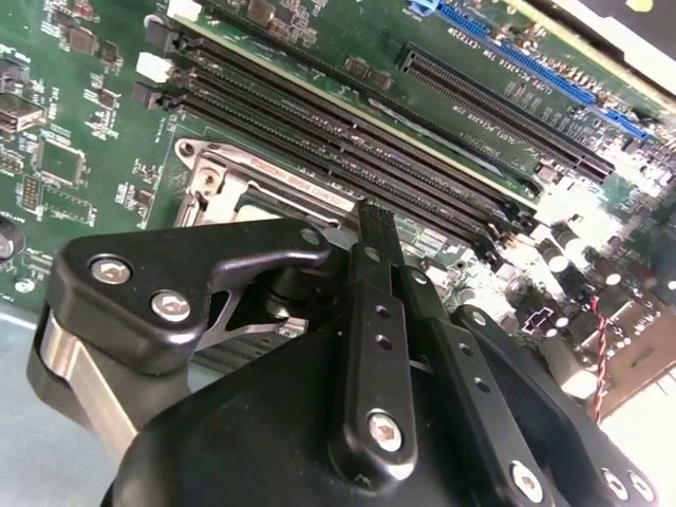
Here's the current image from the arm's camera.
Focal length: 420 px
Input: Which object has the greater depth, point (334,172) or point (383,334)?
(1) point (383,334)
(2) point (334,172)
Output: 2
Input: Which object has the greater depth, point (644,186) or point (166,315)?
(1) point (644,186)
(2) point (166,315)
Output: 1
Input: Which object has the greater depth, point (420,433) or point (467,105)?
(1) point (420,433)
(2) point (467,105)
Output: 2
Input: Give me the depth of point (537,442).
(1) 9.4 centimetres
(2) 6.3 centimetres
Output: 1
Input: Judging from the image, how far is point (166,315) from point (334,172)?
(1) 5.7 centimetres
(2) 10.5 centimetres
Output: 2
